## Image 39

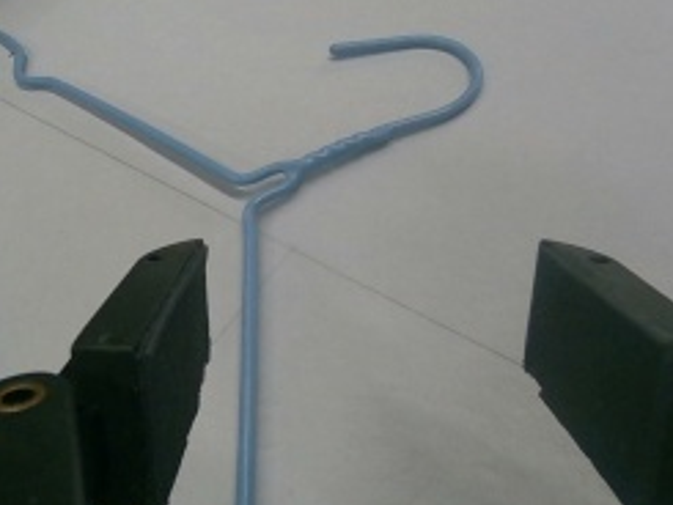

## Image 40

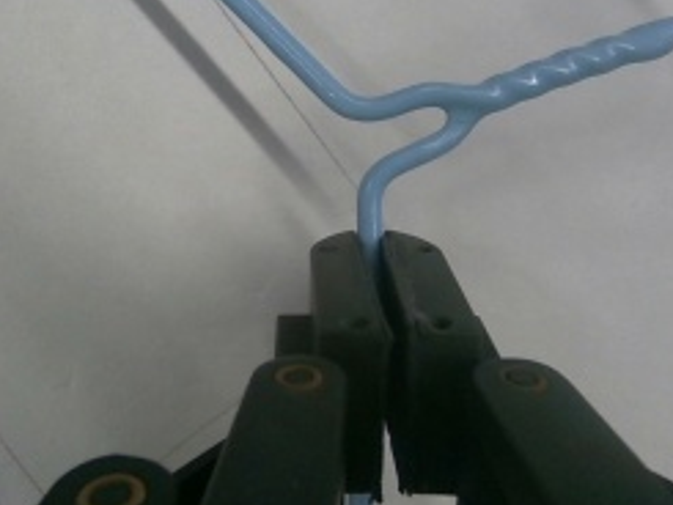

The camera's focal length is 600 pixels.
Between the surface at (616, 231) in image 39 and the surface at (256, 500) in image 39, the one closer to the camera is the surface at (256, 500) in image 39.
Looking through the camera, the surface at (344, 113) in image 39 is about 21.9 cm away.
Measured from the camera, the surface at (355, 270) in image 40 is 9.1 cm away.
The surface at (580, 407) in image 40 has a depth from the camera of 6.6 cm.
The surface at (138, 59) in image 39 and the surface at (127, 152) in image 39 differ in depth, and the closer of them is the surface at (127, 152) in image 39.
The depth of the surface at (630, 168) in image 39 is 18.3 cm.
